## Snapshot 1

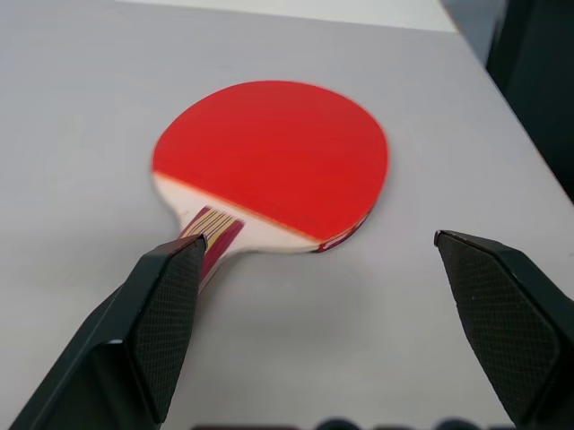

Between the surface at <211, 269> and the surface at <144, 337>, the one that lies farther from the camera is the surface at <211, 269>.
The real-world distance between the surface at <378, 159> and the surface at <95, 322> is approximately 208 mm.
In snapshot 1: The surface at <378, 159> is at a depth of 237 mm.
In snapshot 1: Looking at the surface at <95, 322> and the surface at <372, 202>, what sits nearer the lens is the surface at <95, 322>.
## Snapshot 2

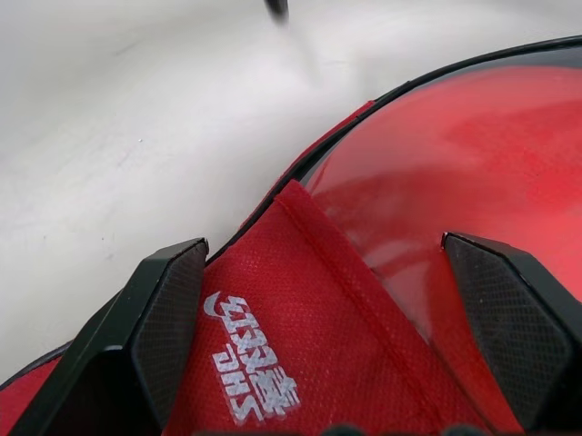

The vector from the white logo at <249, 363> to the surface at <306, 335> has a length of 16 mm.
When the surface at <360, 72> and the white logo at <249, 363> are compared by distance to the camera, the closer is the white logo at <249, 363>.
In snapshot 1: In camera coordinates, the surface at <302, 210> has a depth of 206 mm.
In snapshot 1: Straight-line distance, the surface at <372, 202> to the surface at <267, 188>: 64 mm.
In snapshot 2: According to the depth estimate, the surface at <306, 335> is 93 mm from the camera.
